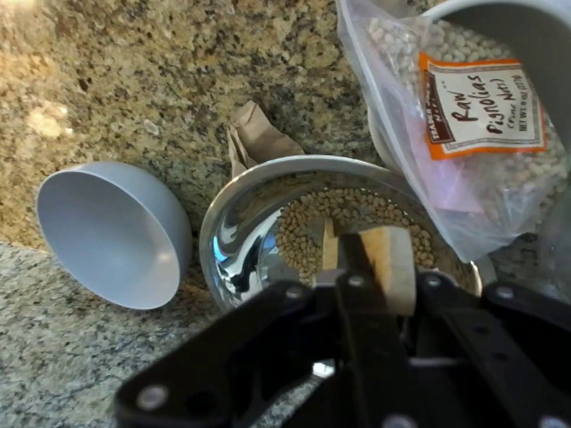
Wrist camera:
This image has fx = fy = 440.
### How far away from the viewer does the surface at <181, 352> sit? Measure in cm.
9.6 centimeters

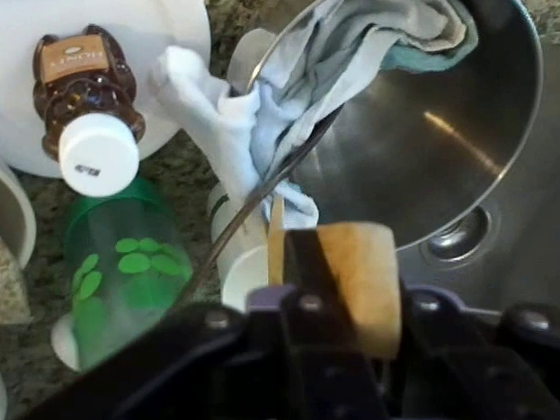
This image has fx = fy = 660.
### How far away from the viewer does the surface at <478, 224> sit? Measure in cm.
88.9 centimeters

